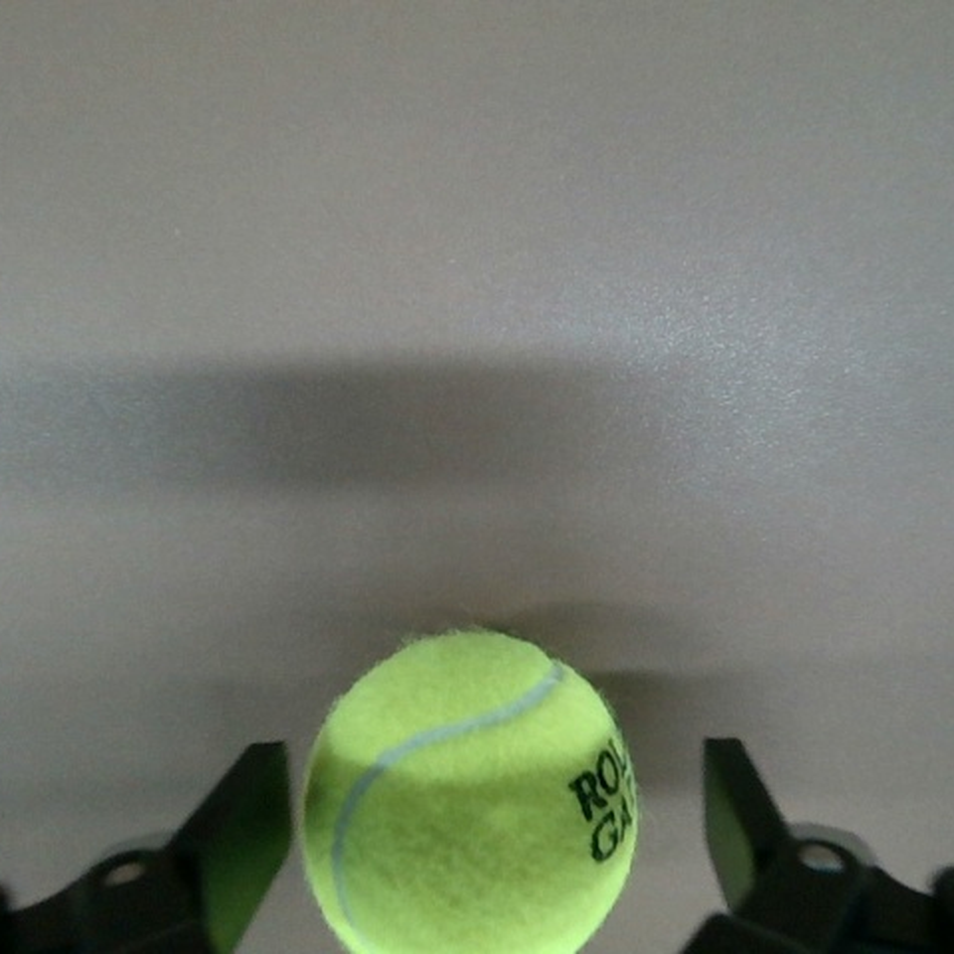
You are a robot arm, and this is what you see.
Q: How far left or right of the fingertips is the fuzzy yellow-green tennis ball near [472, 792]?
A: Roughly 0.003 m to the left.
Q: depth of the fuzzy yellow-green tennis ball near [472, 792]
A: The camera is 0.135 m from the fuzzy yellow-green tennis ball near [472, 792].
